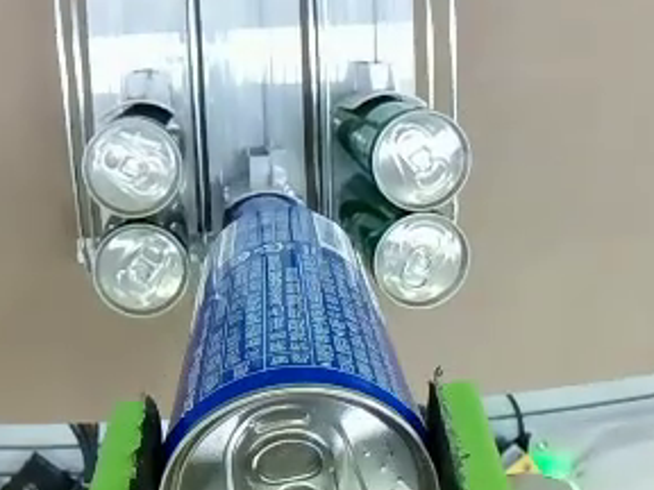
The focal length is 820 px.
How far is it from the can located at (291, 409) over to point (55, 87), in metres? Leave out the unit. 0.432
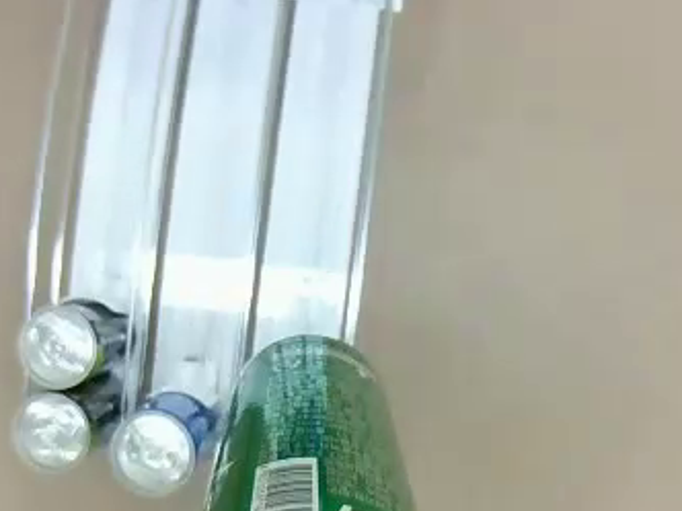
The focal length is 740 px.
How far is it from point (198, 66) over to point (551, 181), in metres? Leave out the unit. 0.291
